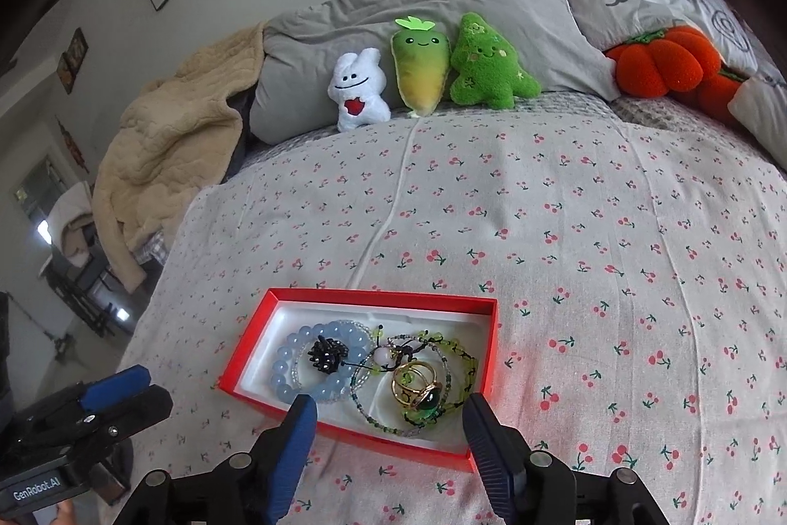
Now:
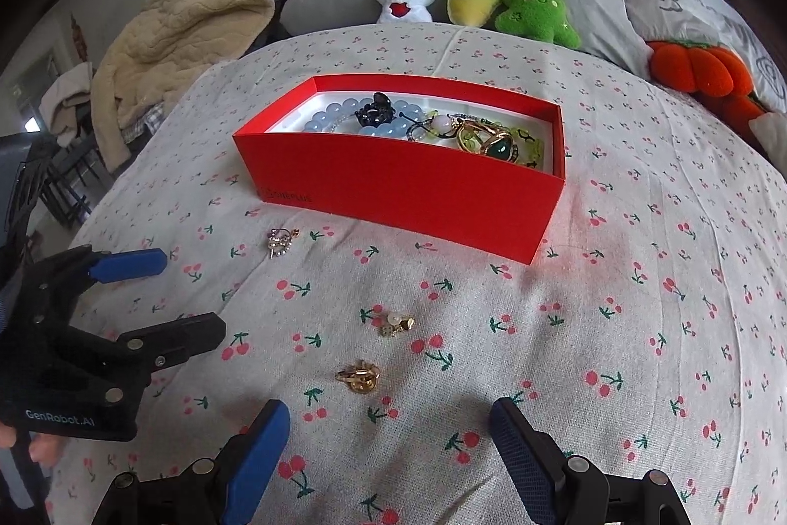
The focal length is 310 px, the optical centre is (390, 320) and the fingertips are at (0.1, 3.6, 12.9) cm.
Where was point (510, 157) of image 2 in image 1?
[440, 399]
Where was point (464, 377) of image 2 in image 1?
out of view
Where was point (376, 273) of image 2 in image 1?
[352, 500]
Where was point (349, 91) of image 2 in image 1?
[304, 303]
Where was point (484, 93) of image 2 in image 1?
[423, 299]
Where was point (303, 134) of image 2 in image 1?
[267, 403]
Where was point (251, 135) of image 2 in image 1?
[231, 393]
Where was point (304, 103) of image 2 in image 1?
[269, 322]
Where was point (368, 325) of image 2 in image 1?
out of view
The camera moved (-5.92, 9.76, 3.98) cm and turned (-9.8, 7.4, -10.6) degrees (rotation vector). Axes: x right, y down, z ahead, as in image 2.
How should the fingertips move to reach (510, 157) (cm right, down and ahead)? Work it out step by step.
Same point in image 1: (440, 399)
Lens distortion: too large to triangulate
Estimated depth ≈ 13.0 cm
Right of the camera ≈ 6.0 cm
Down from the camera ≈ -8.1 cm
From the fingertips = (right, down, depth) - fingertips = (6.0, -8.1, 13.0) - (0.1, 3.6, 12.9) = (5.9, -11.7, 0.1) cm
Would closing now pinch that exact spot? no
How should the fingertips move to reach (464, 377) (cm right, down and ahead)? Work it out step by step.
Same point in image 1: out of view, so can't triangulate
Estimated depth ≈ 11.9 cm
Right of the camera ≈ 3.0 cm
Down from the camera ≈ 2.2 cm
From the fingertips = (right, down, depth) - fingertips = (3.0, 2.2, 11.9) - (0.1, 3.6, 12.9) = (2.9, -1.4, -1.0) cm
Would closing now pinch that exact spot? maybe
